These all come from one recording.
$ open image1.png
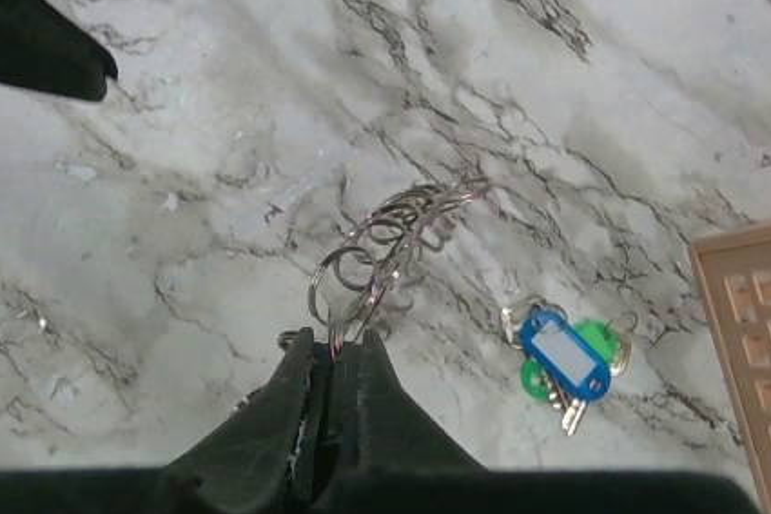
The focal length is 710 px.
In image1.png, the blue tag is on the right.
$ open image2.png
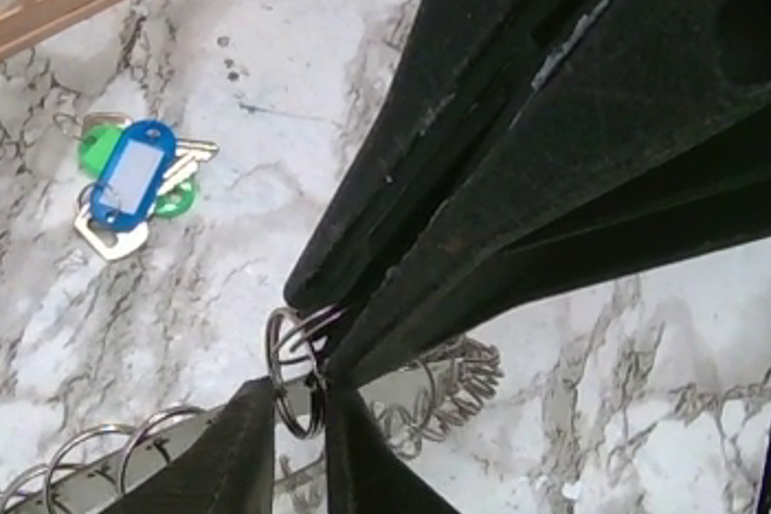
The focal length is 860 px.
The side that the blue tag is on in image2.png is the left.
